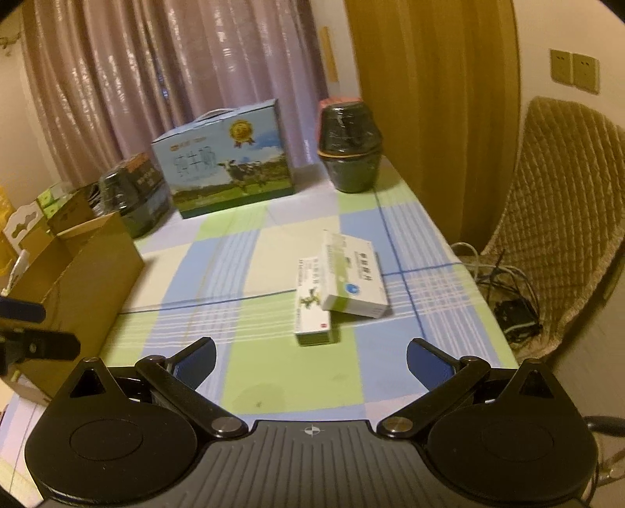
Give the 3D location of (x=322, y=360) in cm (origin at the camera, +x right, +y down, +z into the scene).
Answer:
(1.2, 9.5, 30.2)

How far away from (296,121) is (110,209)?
43.82 inches

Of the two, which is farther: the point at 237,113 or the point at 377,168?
the point at 377,168

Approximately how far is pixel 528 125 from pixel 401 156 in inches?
15.11

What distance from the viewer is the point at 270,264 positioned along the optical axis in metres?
0.446

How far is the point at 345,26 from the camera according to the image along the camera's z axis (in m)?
0.524

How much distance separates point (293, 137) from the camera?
1.430m

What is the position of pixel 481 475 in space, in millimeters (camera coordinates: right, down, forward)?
(31, 38, 37)

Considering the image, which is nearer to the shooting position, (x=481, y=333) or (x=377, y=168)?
(x=481, y=333)

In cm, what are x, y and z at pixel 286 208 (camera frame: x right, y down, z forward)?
(-4.9, -12.3, 57.2)

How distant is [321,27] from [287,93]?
1.553 feet

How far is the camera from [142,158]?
592mm

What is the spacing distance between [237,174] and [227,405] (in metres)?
0.460

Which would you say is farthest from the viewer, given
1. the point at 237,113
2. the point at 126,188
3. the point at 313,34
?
the point at 313,34

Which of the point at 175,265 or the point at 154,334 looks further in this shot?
the point at 175,265

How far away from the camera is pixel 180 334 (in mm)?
368

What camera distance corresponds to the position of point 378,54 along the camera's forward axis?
54.9 cm

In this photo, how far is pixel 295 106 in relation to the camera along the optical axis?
4.322 ft

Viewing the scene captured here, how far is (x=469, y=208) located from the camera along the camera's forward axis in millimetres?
832

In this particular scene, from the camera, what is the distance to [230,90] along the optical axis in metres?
1.270

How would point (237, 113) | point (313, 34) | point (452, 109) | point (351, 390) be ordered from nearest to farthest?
point (351, 390), point (237, 113), point (452, 109), point (313, 34)

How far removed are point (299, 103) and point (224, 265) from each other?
119.0 cm

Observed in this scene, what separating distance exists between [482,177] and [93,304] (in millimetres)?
1023
